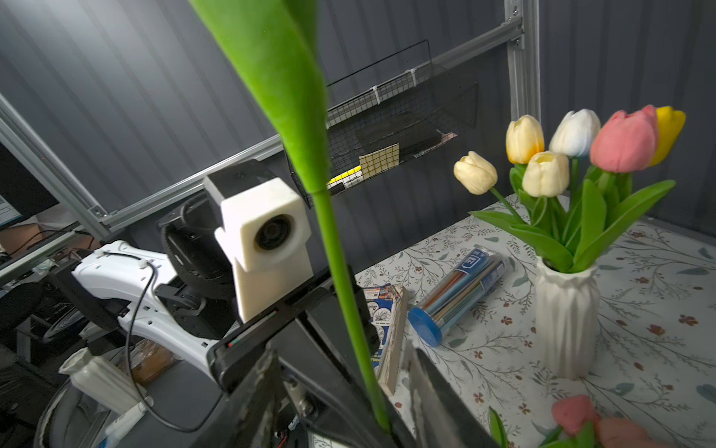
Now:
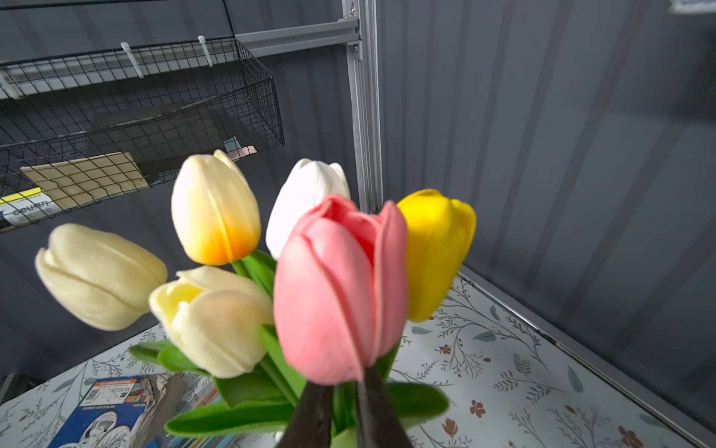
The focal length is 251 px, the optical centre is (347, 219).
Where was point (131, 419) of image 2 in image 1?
[387, 305]
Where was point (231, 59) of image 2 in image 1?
[427, 78]
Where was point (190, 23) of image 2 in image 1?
[402, 64]
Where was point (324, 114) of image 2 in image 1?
[486, 102]
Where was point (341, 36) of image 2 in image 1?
[506, 36]
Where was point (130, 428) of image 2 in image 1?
[389, 309]
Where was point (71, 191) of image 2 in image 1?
[370, 169]
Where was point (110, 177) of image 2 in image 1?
[386, 159]
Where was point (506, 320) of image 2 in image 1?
out of view
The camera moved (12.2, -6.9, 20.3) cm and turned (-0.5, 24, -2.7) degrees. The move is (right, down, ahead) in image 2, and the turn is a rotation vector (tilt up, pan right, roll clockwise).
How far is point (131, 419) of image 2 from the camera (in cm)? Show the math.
Match in image 1: (387, 305)
Lens distortion: small, but non-square pixels can throw off triangulation
Estimated depth ≈ 30.7 cm
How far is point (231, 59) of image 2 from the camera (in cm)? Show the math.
Match in image 1: (427, 78)
Lens distortion: small, but non-square pixels can throw off triangulation
Estimated depth ≈ 37.8 cm
